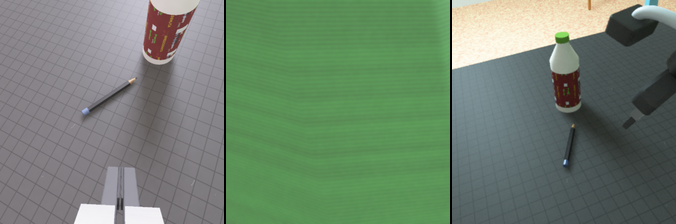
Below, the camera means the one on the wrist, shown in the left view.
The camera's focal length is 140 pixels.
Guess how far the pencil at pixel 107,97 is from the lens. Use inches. 10.3 inches.
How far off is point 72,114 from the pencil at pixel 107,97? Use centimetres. 7.4 centimetres.
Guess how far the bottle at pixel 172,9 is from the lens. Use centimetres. 16.5 centimetres.
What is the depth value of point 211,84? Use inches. 10.0 inches.
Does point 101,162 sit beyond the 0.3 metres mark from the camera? No.
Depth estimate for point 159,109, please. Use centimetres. 25.5 centimetres.
